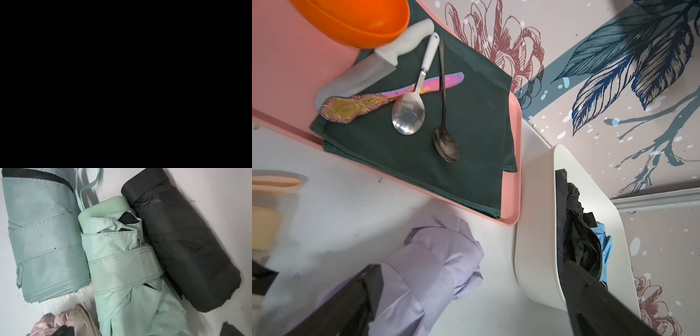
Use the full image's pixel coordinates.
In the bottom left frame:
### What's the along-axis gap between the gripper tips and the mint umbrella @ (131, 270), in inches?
2.5 in

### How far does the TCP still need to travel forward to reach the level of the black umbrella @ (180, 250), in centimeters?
8.7 cm

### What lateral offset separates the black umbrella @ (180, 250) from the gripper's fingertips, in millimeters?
34 mm right

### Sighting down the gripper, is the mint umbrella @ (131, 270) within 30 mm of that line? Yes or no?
yes

